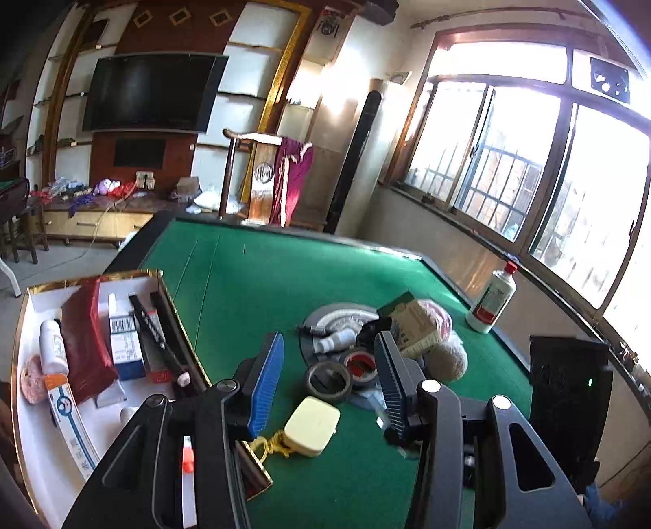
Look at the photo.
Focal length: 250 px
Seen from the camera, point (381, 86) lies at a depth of 1.460m.
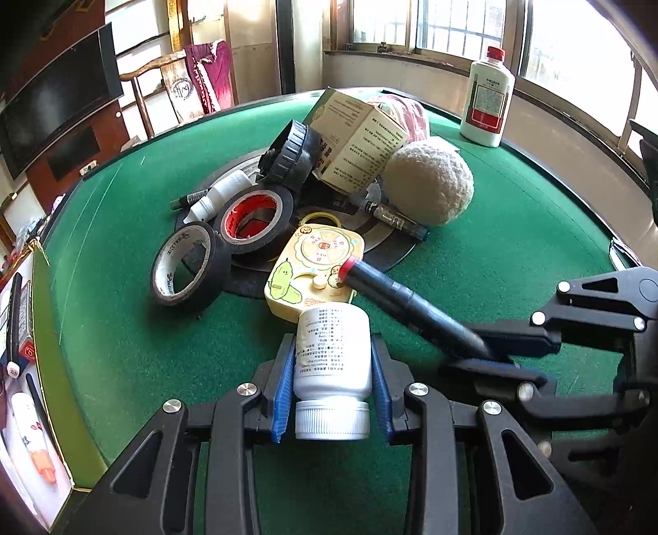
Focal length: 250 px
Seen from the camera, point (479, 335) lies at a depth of 0.106m.
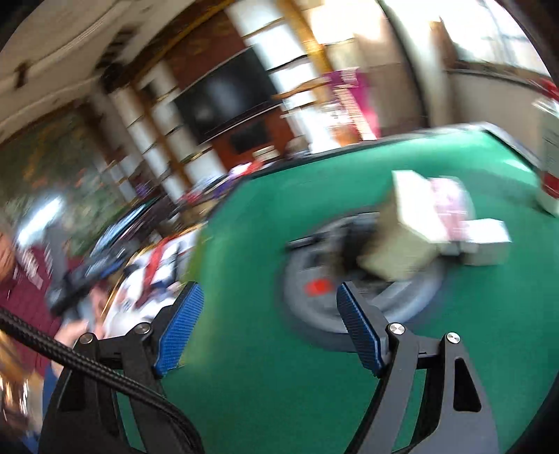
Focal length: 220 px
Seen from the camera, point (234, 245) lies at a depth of 0.409m.
